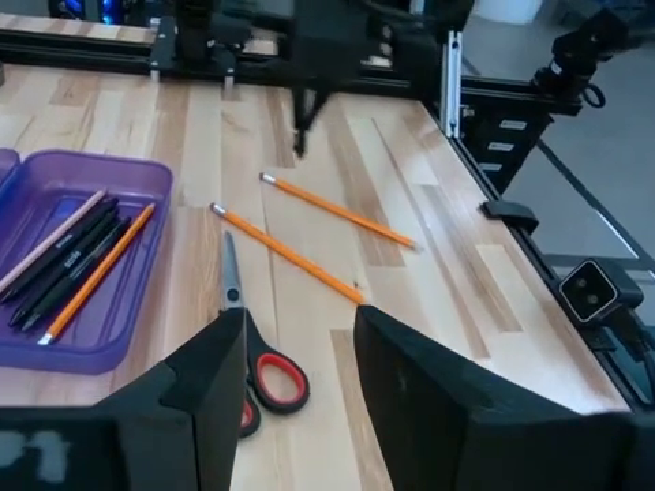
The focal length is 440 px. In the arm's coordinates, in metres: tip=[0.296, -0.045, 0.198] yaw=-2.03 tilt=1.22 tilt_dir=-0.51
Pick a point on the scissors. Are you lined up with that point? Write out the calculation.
Scissors: pixel (261, 368)
Going straight down, the gripper lands: below the picture
Error right in the picture: about 0.012 m
Error up in the picture: about 0.118 m
Picture right, in the arm's axes = (cos(yaw), sin(yaw)) = (cos(-2.03), sin(-2.03)) = (-0.443, -0.896)
Picture up, in the arm's axes = (-sin(yaw), cos(yaw)) = (0.896, -0.443)
Move = error right * picture right + error up * picture up = 0.012 * (-0.443, -0.896) + 0.118 * (0.896, -0.443) = (0.100, -0.063) m
Goal = tip + move = (0.296, -0.045) + (0.100, -0.063) = (0.396, -0.108) m
Length of the move = sqrt(0.100^2 + (-0.063)^2) = 0.118 m
Lined up (within 0.02 m)? 0.118 >= 0.02, so no
